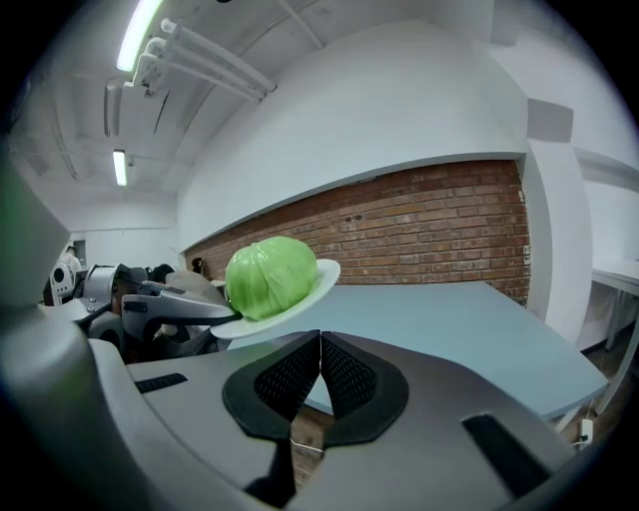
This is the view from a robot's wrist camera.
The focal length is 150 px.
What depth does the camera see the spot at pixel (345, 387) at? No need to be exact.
About 0.07 meters.
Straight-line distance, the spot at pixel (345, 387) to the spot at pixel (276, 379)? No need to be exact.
About 0.04 meters.
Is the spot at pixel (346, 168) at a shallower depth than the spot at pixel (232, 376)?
No.
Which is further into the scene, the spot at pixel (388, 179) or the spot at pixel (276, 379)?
The spot at pixel (388, 179).
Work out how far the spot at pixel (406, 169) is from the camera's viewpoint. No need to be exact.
About 0.71 meters.
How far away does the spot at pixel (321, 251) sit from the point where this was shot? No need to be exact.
About 1.08 meters.
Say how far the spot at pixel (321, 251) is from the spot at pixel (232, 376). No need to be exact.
About 1.04 meters.
